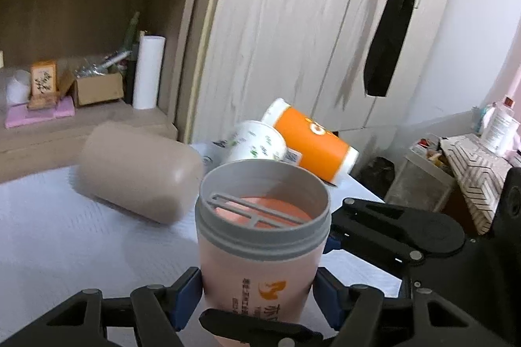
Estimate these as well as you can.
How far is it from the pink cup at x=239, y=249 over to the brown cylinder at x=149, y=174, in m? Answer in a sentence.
The real-world distance between the pink cup at x=239, y=249 and the brown cylinder at x=149, y=174 is approximately 0.159 m.
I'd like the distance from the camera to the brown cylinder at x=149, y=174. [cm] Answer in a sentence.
The distance between the lens and the brown cylinder at x=149, y=174 is 23.4 cm.
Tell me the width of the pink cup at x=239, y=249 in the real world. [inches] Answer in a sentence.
Edge to edge, the pink cup at x=239, y=249 spans 2.0 in.
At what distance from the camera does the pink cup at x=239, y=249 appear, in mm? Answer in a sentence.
The depth of the pink cup at x=239, y=249 is 105 mm.
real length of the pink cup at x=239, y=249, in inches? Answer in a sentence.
The physical length of the pink cup at x=239, y=249 comes to roughly 2.8 in.
